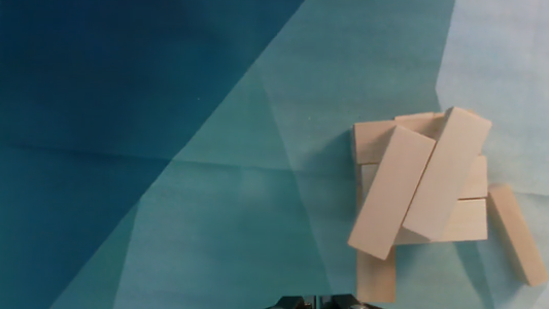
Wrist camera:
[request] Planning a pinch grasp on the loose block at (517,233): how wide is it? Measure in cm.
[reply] 2.0 centimeters
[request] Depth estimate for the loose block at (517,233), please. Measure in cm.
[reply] 33.5 centimeters
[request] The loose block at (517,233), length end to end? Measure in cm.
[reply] 7.9 centimeters
